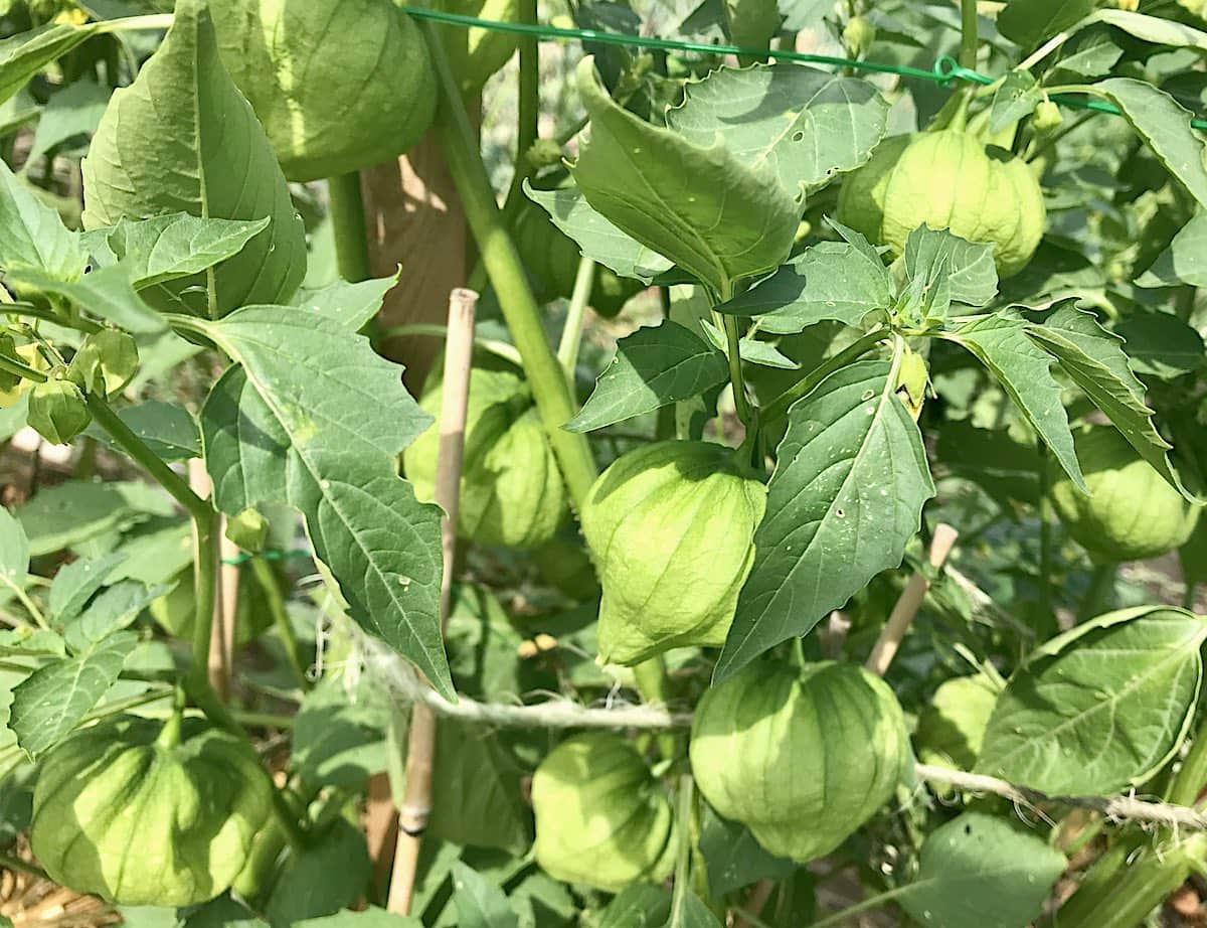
- camera-to-surface at [361, 467] distance: 13.0 in.
- the green leaf @ [332, 465] range from camera: 12.9 in.
- sensor-to-plant stem @ [509, 279] distance: 17.7 in.
- foreground pick, the wooden stake @ [446, 501] vs the surface at [966, 721]: The wooden stake @ [446, 501].
- the surface at [472, 601]–the wooden stake @ [446, 501] distance: 4.5 in.
- depth reading for the surface at [851, 728]: 16.5 in.
- the surface at [472, 601] camera depth: 21.7 in.
